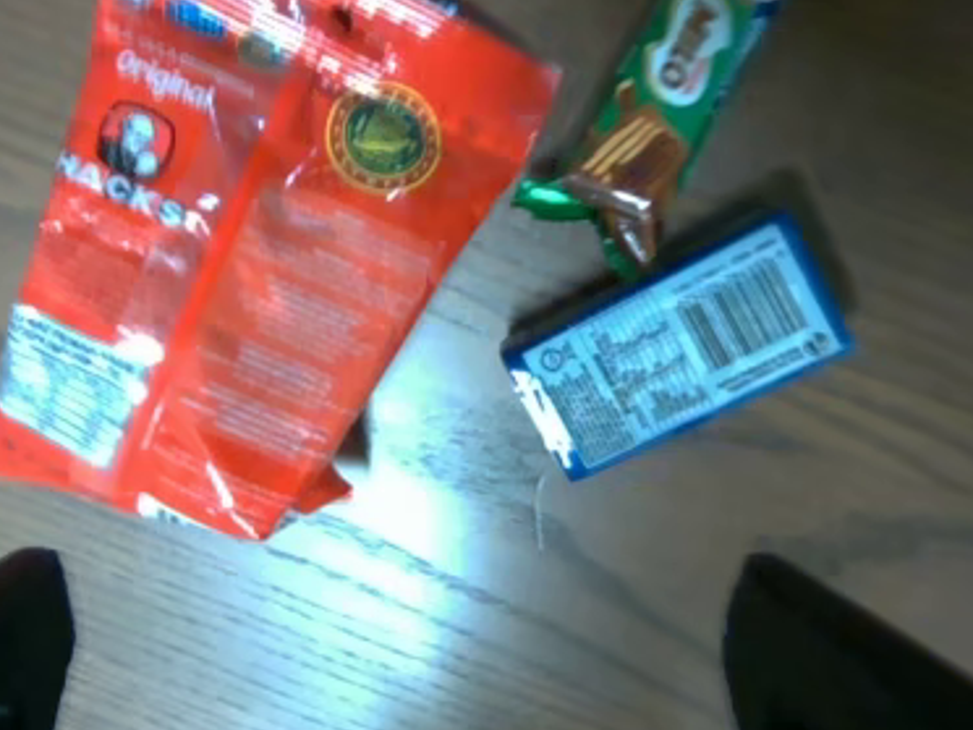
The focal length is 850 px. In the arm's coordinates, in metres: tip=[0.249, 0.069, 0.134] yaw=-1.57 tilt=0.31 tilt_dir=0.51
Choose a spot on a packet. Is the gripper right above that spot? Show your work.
Packet: pixel (307, 124)
Going straight down, the gripper lands at: (467, 319)
Gap right in the image ≈ -0.039 m
Gap up in the image ≈ 0.053 m
Image right, in the arm's axes = (cos(yaw), sin(yaw)) = (cos(-1.57), sin(-1.57)) = (0.001, -1.000)
Image up, in the arm's axes = (-sin(yaw), cos(yaw)) = (1.000, 0.001)
Move = gap right × image right + gap up × image up = -0.039 × (0.001, -1.000) + 0.053 × (1.000, 0.001) = (0.053, 0.039) m
Goal = tip + move = (0.249, 0.069) + (0.053, 0.039) = (0.302, 0.108) m
Distance to move = √(0.053² + 0.039²) = 0.066 m
Lined up (within 0.02 m)? 0.066 ≥ 0.02, so no
